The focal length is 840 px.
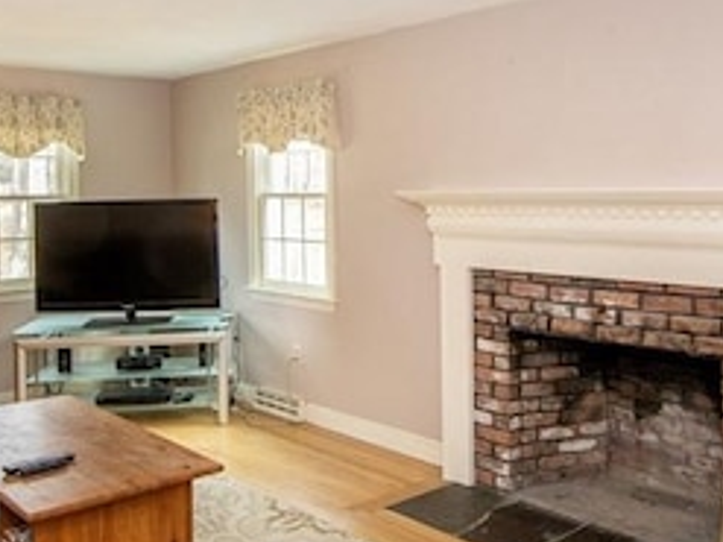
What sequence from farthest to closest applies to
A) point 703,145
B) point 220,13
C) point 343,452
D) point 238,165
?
point 238,165 > point 343,452 > point 220,13 > point 703,145

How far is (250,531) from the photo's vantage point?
3.66 m

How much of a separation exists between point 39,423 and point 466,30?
2594mm

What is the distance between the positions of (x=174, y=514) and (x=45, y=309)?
115 inches

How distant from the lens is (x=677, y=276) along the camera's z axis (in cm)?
334

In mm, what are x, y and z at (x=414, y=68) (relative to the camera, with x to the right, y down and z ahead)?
(278, -1077, 4337)

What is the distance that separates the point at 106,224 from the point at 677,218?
3.52 metres

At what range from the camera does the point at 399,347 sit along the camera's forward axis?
15.2 feet

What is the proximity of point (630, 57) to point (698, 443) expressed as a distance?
5.58ft

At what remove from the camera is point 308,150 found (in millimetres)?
5187

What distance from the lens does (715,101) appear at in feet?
10.4

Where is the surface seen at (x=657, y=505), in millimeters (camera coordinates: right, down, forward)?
(1286, 991, 3863)

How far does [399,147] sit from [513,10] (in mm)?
1006

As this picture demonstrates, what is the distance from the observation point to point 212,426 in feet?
17.2

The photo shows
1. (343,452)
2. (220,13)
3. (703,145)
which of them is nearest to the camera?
(703,145)

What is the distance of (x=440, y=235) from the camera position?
4208 millimetres

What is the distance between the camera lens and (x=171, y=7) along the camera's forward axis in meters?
3.72

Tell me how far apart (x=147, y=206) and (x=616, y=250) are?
307 cm

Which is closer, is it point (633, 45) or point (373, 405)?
point (633, 45)

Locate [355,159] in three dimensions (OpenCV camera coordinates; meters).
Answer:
(-0.03, -0.65, 4.75)

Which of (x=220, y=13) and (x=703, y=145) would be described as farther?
(x=220, y=13)

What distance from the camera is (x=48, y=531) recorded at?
2.57m

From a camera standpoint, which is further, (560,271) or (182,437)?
(182,437)
